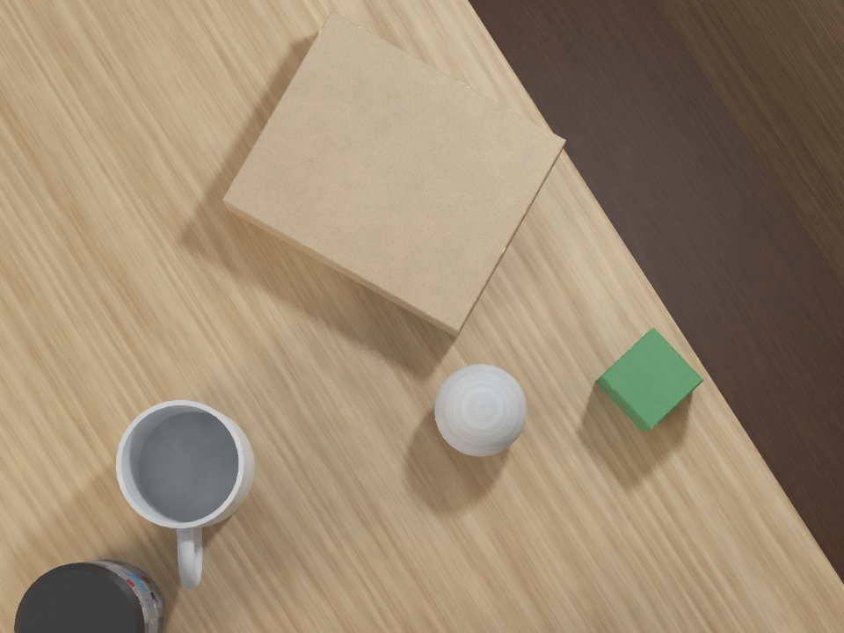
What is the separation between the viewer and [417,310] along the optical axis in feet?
4.02

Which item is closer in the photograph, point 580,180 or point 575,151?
point 580,180

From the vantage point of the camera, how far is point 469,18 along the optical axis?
1274 millimetres

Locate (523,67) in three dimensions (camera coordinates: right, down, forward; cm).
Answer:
(10.2, -24.9, 199.0)

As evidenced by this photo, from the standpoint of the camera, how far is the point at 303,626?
1235 mm

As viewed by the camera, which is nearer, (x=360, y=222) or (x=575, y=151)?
(x=360, y=222)

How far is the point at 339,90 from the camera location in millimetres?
1229

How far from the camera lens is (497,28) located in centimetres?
199.4

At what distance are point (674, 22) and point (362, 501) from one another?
892 mm

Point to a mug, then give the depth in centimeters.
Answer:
[185, 473], 124.0 centimeters

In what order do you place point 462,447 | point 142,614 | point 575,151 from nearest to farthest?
point 142,614, point 462,447, point 575,151

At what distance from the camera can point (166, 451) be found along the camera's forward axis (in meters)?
1.24

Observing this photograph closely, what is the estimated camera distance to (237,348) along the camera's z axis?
125.2 cm

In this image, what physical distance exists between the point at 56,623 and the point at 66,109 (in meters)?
0.34

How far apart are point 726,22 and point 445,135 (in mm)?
665

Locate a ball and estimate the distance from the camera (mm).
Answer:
(480,410), 1191 mm

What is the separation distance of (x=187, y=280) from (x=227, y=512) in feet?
0.51

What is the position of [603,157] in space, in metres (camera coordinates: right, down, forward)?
(0.181, -0.158, 1.980)

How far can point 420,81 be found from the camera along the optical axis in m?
1.23
